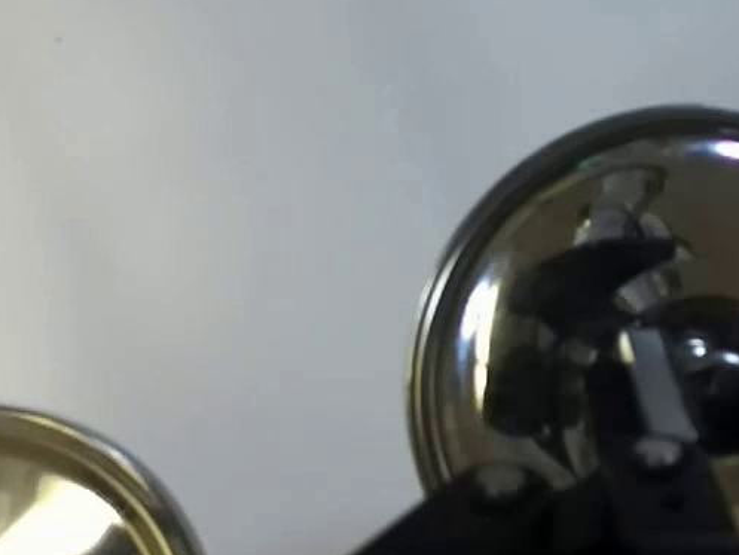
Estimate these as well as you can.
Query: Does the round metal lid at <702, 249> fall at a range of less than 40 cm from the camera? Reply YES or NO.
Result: YES
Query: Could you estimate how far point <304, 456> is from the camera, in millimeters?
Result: About 242 mm
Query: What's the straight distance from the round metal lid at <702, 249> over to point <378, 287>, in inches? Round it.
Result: About 3 in
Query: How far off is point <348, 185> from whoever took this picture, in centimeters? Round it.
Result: About 25 cm
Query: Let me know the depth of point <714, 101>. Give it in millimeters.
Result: About 253 mm
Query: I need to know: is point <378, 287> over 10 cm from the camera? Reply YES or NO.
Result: YES
